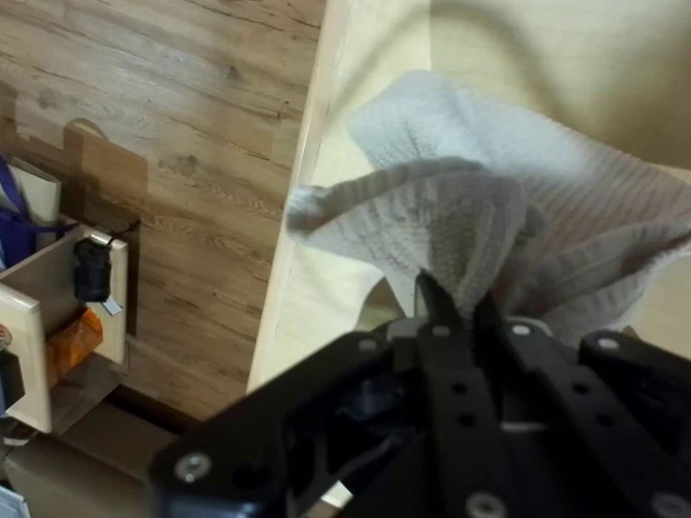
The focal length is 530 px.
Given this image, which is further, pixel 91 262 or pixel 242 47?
pixel 91 262

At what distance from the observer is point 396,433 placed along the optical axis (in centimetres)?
12.4

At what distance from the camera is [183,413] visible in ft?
6.65

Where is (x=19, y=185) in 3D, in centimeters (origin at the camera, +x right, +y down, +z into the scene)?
(-91.2, -20.5, 150.4)

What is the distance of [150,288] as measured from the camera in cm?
174.7

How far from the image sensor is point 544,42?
35.4 cm

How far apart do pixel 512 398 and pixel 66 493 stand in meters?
1.89

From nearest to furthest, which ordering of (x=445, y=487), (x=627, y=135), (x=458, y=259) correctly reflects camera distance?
(x=445, y=487)
(x=458, y=259)
(x=627, y=135)

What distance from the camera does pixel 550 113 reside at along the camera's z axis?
0.38 m

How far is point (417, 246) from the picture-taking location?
0.17 metres

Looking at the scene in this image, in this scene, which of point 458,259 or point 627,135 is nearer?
point 458,259

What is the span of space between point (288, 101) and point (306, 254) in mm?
861

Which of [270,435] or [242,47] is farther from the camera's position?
[242,47]

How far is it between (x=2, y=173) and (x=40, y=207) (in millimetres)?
127

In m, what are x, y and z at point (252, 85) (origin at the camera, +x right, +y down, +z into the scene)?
(-0.225, -0.420, 1.289)

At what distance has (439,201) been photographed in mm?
168

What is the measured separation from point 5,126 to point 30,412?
2.727 ft

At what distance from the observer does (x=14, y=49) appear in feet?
4.74

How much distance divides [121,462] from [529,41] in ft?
6.07

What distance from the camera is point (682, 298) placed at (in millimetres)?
409

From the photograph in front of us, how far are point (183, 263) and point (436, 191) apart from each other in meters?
1.57

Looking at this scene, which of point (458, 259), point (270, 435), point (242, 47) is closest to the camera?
point (270, 435)

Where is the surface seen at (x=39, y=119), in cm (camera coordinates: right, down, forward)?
(-87.2, -39.8, 153.4)
